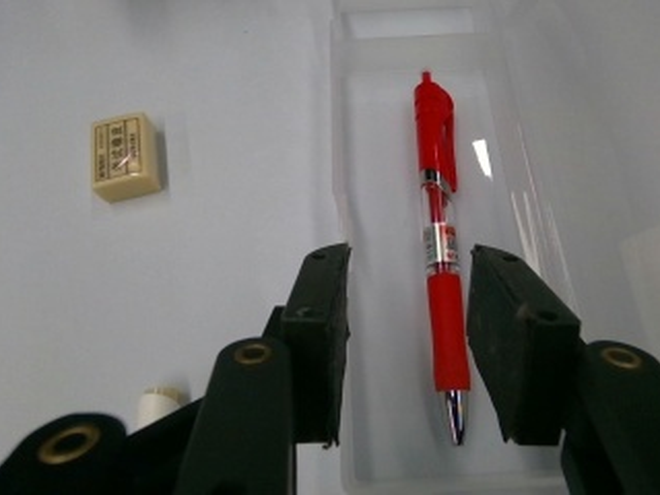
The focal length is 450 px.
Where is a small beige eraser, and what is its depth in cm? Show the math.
Location: (122, 135)
Opposite edges: (118, 115), (128, 197)
Size in the image = sqrt((128 - 118)**2 + (197 - 115)**2) = 83 px
Physical size ~ 3.5 cm
Distance = focal length * physical size / size in the image = 450 * 3.5 / 83 = 19.0 cm
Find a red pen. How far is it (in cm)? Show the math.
Location: (434, 102)
Opposite edges: (432, 80), (454, 445)
Size in the image = sqrt((454 - 432)**2 + (445 - 80)**2) = 366 px
Physical size ~ 14.1 cm
Distance = focal length * physical size / size in the image = 450 * 14.1 / 366 = 17.3 cm
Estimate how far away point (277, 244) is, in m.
0.173
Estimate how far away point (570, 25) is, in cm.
21.7
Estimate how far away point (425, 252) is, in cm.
16.2
